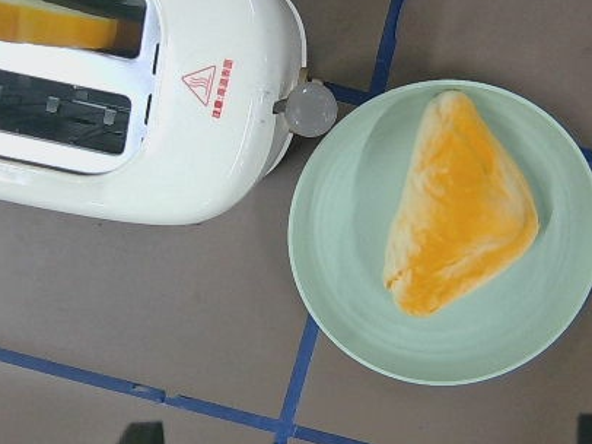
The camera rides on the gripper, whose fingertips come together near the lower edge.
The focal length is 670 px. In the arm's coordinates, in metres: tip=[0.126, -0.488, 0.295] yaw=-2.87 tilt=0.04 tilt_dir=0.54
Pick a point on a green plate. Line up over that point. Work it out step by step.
Green plate: pixel (548, 305)
Going straight down, the gripper lands at: (354, 228)
Offset right in the image ≈ 0.128 m
Offset up in the image ≈ -0.052 m
Image right, in the arm's axes = (cos(yaw), sin(yaw)) = (cos(-2.87), sin(-2.87)) = (-0.963, -0.268)
Image up, in the arm's axes = (-sin(yaw), cos(yaw)) = (0.268, -0.963)
Move = offset right * image right + offset up * image up = 0.128 * (-0.963, -0.268) + (-0.052) * (0.268, -0.963) = (-0.137, 0.016) m
Goal = tip + move = (0.126, -0.488) + (-0.137, 0.016) = (-0.011, -0.472) m
Distance to move = sqrt((-0.137)^2 + 0.016^2) = 0.138 m
Lined up to begin with (within 0.02 m)? 0.138 >= 0.02, so no
